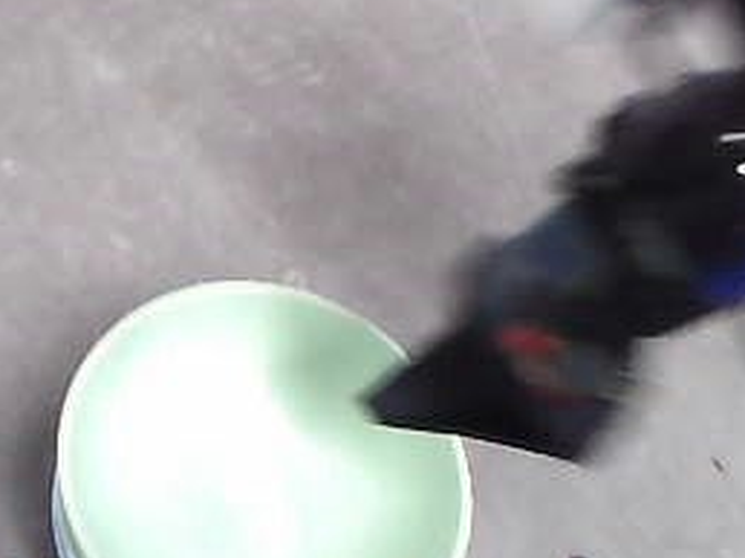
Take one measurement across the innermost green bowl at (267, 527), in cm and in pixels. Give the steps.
Physical span: about 14.4 cm
Edges: (59, 475), (466, 475)
Apparent span = 466 - 59 = 407 px
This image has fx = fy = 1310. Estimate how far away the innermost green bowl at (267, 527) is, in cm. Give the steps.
Depth = focal length * physical span / apparent span = 1310 * 14.4 / 407 = 46.3 cm
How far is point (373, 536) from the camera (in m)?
0.482
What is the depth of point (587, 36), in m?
0.714
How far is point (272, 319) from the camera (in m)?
0.499
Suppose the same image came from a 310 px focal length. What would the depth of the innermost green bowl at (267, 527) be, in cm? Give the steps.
Depth = focal length * physical span / apparent span = 310 * 14.4 / 407 = 11.0 cm
